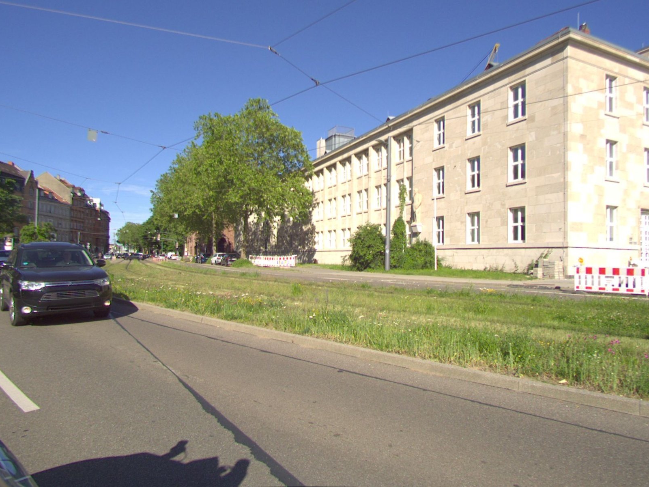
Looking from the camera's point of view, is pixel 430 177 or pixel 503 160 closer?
pixel 503 160

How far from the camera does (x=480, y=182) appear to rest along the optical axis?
25944 millimetres

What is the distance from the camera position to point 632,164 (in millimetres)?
23309

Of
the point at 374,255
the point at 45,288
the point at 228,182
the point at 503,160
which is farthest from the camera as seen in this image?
the point at 228,182

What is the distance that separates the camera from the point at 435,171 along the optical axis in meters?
30.0

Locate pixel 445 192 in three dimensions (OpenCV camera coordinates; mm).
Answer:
(9721, -3938, 32782)

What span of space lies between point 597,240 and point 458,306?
16.4 metres

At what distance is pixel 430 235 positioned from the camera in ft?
99.1

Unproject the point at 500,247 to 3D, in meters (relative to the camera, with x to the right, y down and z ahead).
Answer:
(10.48, 0.25, 24.49)

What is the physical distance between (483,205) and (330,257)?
70.5 feet

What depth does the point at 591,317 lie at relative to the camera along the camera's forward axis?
7924mm

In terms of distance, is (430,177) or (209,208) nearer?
(430,177)

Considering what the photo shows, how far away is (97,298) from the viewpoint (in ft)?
29.5

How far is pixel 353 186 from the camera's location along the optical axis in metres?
40.8

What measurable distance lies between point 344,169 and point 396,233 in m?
17.3

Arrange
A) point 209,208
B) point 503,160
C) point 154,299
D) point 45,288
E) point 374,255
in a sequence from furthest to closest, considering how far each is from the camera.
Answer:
point 209,208
point 374,255
point 503,160
point 154,299
point 45,288

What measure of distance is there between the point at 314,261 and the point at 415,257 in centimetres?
2238

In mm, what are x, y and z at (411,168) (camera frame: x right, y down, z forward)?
(6964, -5888, 32934)

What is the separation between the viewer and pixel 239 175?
122ft

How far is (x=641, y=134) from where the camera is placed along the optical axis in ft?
78.2

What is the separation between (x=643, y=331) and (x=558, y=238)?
51.7 ft

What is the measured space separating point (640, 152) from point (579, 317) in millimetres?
21620

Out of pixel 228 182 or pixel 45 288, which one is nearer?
pixel 45 288
